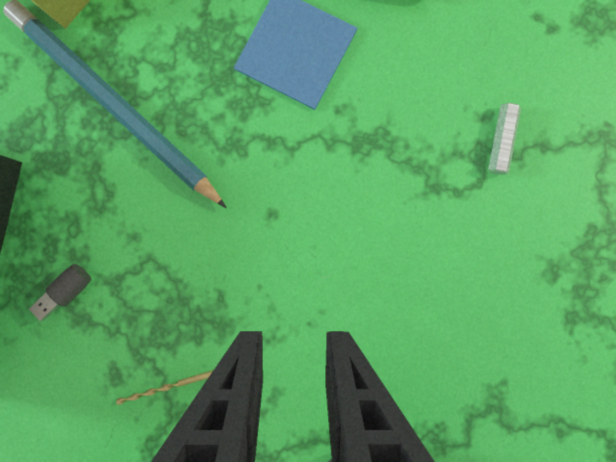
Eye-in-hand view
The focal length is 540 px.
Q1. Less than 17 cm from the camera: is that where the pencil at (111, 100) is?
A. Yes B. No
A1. B. No

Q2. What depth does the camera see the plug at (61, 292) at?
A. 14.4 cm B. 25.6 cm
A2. B. 25.6 cm

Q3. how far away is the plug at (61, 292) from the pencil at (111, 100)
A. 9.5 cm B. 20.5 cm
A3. A. 9.5 cm

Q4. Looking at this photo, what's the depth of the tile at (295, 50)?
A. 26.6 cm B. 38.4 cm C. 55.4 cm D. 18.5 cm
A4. A. 26.6 cm

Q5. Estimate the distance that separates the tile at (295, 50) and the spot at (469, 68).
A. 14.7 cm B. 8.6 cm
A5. B. 8.6 cm

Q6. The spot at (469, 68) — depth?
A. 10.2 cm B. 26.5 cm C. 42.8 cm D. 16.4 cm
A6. B. 26.5 cm

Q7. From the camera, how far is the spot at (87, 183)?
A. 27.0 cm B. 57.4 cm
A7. A. 27.0 cm

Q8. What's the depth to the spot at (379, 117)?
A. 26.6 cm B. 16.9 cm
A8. A. 26.6 cm

